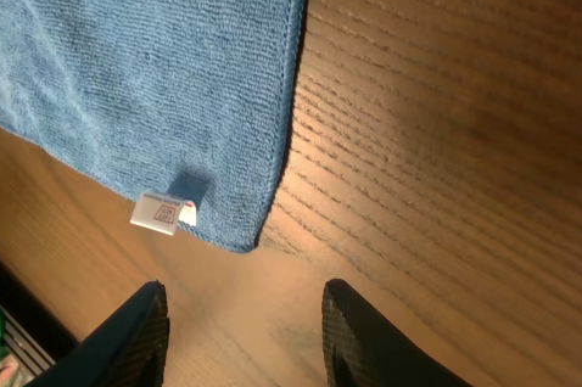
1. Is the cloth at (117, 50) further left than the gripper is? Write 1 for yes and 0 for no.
1
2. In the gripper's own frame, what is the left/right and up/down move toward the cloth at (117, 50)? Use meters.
left: 0.055 m, up: 0.045 m
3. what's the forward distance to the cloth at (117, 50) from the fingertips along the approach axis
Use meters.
roughly 0.110 m
